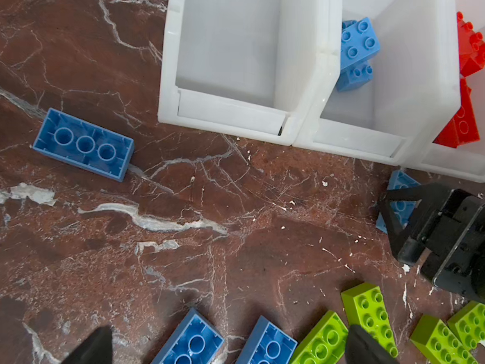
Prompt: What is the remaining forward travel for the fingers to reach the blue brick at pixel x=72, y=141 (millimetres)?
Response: 143 mm

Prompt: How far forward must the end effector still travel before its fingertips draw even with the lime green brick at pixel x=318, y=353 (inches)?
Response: 4.0 in

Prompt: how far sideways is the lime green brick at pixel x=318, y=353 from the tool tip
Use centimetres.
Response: right by 8.7 cm

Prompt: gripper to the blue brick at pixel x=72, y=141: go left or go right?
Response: left

